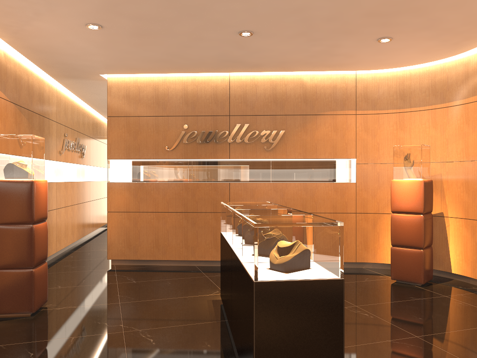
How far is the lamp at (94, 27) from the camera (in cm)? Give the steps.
Edges: (85, 25), (101, 28)
Actual span ≈ 19.0 cm
Span in the image = √((101 − 85)² + (28 − 25)²) = 16 px
Focal length ≈ 410 px
Depth = focal length × actual span / span in the image = 410 × 19.0 / 16 = 486.9 cm
